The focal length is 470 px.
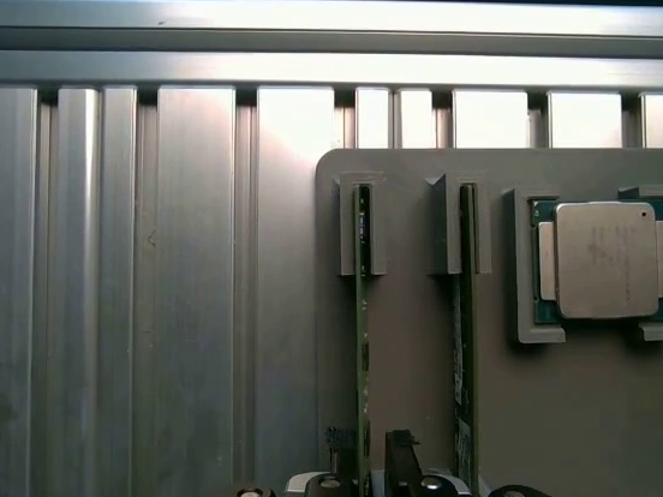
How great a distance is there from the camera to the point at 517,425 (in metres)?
0.18

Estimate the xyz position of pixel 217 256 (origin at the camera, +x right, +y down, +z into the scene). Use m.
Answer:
(-0.045, 0.003, 0.191)

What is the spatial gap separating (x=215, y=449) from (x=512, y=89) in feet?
0.62

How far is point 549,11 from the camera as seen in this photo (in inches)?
7.73

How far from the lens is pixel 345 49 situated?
0.20 m

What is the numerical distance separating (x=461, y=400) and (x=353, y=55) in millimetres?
142

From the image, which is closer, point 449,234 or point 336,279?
point 449,234

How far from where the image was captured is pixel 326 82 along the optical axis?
19.5 cm

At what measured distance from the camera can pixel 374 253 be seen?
160mm

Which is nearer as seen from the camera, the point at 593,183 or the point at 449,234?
the point at 449,234

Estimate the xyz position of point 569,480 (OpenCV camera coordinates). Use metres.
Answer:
(0.092, 0.090, 0.176)

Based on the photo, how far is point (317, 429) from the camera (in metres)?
0.18

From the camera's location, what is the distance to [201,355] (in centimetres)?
18.8

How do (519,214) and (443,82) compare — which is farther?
(443,82)

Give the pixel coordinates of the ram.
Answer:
(362, 316)

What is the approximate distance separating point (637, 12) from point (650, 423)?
17.0cm

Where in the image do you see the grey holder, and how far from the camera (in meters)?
(566,424), 0.177 meters

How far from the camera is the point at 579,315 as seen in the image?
166mm

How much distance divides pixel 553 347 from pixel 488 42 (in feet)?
0.42
